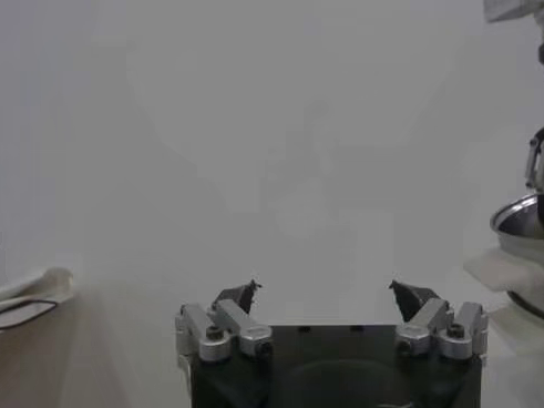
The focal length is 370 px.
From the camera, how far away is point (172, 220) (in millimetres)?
646

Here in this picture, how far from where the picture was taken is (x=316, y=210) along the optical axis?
62.3 centimetres

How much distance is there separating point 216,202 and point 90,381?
423 mm

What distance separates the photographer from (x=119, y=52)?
24.13 inches

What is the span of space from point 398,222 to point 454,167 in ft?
0.432

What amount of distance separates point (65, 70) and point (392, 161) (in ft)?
1.832

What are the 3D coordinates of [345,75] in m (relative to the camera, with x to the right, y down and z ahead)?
(0.120, -0.208, 0.586)

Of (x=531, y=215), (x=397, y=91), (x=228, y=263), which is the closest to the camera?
(x=531, y=215)

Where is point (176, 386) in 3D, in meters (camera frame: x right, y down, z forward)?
(-0.177, 0.342, 0.698)

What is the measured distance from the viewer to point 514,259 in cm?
31.4

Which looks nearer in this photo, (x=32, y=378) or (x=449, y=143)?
(x=449, y=143)

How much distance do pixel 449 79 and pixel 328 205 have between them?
0.287 m

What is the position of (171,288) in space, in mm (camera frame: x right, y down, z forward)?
(-178, 151, 666)

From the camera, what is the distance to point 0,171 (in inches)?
25.89

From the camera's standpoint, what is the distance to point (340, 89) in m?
0.590

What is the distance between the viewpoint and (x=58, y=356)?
705 millimetres

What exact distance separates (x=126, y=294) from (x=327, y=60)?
0.533m

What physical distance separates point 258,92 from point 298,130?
0.089 meters

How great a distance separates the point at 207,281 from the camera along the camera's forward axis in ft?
2.161

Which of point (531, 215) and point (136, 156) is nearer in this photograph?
point (531, 215)

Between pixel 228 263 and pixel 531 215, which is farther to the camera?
pixel 228 263

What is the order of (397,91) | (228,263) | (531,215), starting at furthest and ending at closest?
(228,263) > (397,91) > (531,215)

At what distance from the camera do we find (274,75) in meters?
0.597
